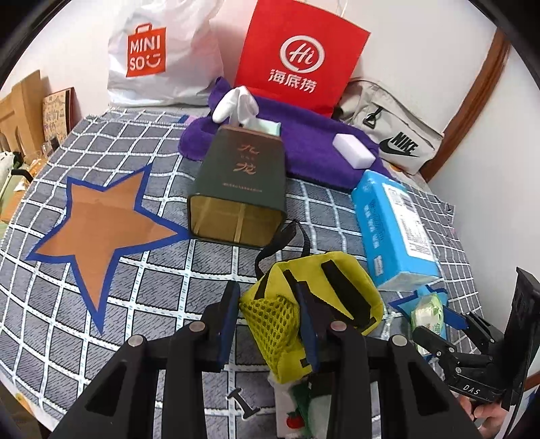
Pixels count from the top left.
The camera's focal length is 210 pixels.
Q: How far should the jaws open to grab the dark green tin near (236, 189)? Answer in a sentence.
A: The dark green tin near (236, 189) is approximately 7.5 cm in width.
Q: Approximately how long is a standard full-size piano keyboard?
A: A standard full-size piano keyboard is approximately 1.2 metres long.
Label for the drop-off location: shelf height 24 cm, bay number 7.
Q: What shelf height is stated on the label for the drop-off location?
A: 24 cm
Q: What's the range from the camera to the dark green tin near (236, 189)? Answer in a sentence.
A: The dark green tin near (236, 189) sits 15.7 cm from the camera.
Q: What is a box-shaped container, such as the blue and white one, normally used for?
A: It is normally used to hold and store goods.
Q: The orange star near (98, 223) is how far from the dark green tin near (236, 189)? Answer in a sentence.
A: The segment joining the dark green tin near (236, 189) and the orange star near (98, 223) has a length of 15.4 cm.
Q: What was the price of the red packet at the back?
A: The photo cannot show that.
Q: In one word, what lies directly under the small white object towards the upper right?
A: Cloth
